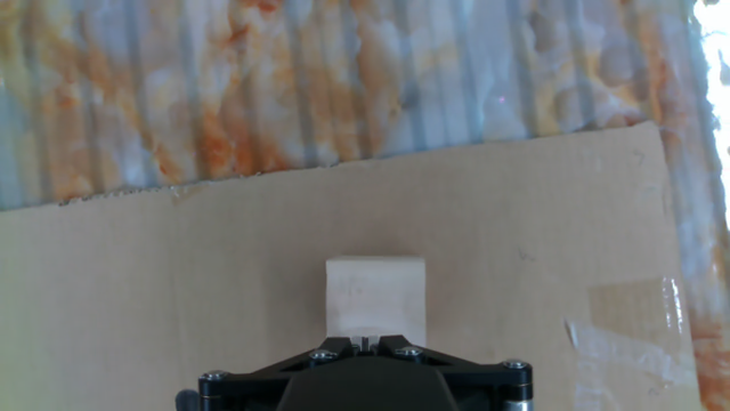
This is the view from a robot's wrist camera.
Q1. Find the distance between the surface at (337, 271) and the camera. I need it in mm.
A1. Roughly 307 millimetres.

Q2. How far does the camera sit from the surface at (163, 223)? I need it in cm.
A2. Somewhere near 37.7 centimetres.

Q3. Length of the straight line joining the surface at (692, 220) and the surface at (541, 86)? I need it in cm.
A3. My estimate is 14.1 centimetres.

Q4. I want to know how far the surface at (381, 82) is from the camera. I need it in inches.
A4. That's 14.8 inches.

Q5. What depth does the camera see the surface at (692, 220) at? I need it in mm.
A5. Approximately 360 millimetres.

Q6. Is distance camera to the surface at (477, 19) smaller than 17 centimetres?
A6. No

